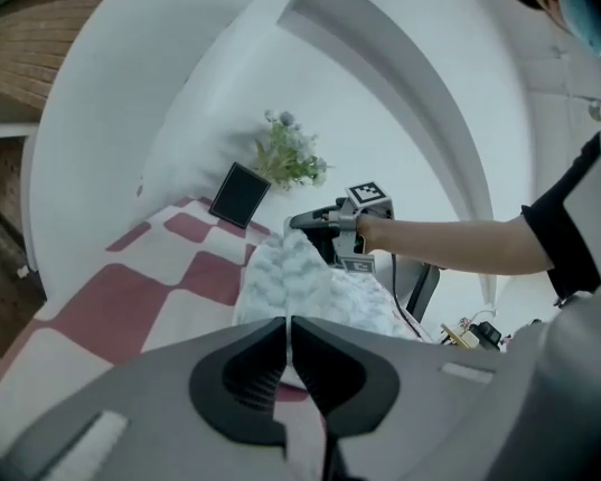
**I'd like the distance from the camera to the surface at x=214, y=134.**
38.9 centimeters.

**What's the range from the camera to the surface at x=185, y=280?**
15.2 centimeters.

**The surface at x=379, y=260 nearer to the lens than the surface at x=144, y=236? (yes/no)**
No.

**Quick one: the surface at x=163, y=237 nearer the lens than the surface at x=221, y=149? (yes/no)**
Yes.

